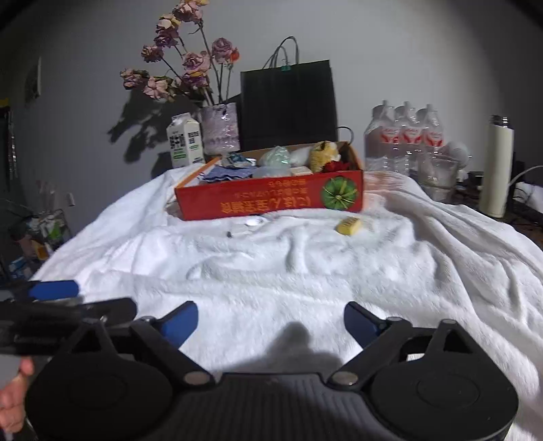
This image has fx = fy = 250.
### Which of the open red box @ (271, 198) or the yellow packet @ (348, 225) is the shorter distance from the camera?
the yellow packet

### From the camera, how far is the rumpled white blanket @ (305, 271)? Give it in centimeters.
26.0 cm

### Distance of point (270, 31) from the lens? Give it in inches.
22.1 in

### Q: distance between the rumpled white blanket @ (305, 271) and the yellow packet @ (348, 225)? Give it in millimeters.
116 mm

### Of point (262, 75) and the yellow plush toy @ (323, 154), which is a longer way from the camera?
point (262, 75)

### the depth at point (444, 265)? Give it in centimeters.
22.0 cm

